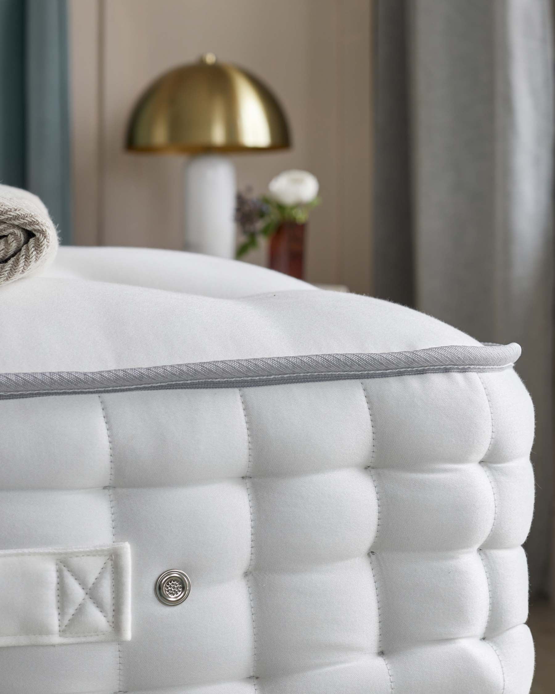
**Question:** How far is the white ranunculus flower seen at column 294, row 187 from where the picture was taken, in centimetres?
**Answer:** about 225.3 centimetres

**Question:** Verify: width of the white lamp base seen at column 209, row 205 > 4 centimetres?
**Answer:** yes

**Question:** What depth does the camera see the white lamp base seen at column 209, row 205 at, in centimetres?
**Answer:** about 230.6 centimetres

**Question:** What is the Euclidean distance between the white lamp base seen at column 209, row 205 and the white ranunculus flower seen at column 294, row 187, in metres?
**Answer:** about 0.172 metres

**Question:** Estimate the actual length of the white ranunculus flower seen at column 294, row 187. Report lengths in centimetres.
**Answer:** about 9.7 centimetres

